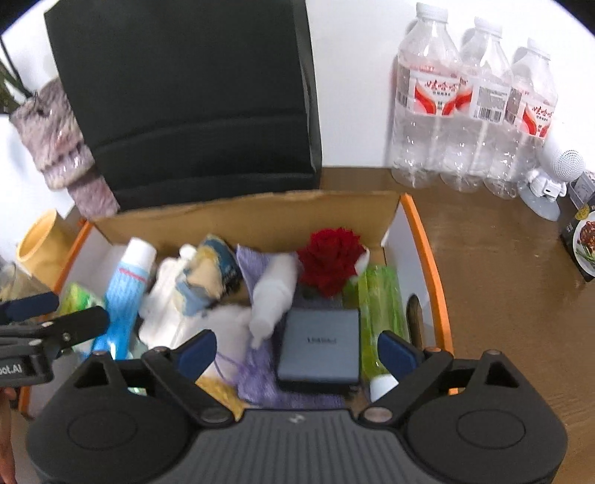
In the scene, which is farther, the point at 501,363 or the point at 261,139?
the point at 261,139

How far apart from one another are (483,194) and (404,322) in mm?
238

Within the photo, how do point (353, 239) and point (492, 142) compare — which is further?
point (492, 142)

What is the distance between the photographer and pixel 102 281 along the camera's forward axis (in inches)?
8.71

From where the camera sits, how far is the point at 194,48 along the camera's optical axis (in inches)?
5.83

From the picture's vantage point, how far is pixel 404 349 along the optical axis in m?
0.107

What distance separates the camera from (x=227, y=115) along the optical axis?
0.652 ft

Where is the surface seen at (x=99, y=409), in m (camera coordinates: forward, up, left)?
(0.047, -0.034, 0.048)

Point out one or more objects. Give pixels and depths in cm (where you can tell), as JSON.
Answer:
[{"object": "box", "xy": [427, 267], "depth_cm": 16.4}, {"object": "clear green tube", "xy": [380, 316]}, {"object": "dark grey case", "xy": [320, 346], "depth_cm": 17.4}, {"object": "rose", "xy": [331, 262], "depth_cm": 20.5}, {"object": "white bottle", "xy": [273, 294], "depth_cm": 18.1}, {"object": "table", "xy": [502, 297], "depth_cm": 21.4}]

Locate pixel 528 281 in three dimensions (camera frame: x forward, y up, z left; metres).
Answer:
(0.218, -0.015, -0.244)

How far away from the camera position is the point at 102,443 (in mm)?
37

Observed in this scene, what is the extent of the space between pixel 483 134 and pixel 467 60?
0.091m

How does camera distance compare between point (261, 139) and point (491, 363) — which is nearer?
point (491, 363)

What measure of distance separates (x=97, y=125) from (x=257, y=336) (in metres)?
0.263

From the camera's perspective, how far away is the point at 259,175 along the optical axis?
9.78 inches

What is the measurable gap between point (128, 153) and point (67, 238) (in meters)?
0.166

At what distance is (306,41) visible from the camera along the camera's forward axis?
0.171 m

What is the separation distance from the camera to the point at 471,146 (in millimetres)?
261
